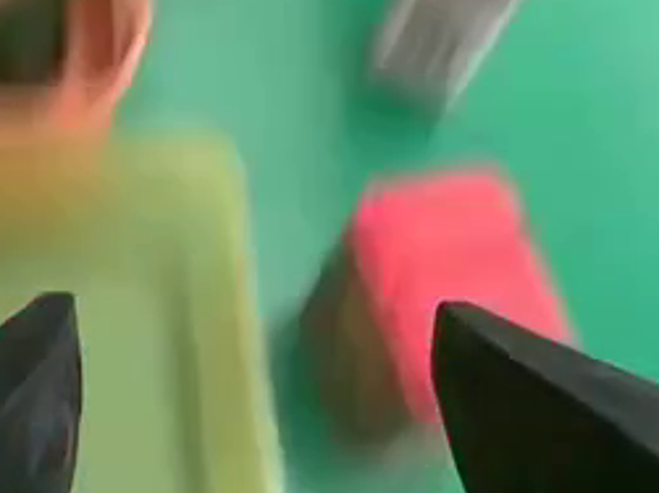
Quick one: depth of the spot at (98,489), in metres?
0.267 meters
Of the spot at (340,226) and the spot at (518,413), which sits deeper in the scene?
the spot at (340,226)
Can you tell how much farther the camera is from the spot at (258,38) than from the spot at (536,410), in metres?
0.287 meters
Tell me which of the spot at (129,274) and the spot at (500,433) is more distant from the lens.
the spot at (129,274)
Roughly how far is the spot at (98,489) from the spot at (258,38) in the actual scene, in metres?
0.203 meters
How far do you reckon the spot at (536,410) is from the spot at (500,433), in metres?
0.009 meters
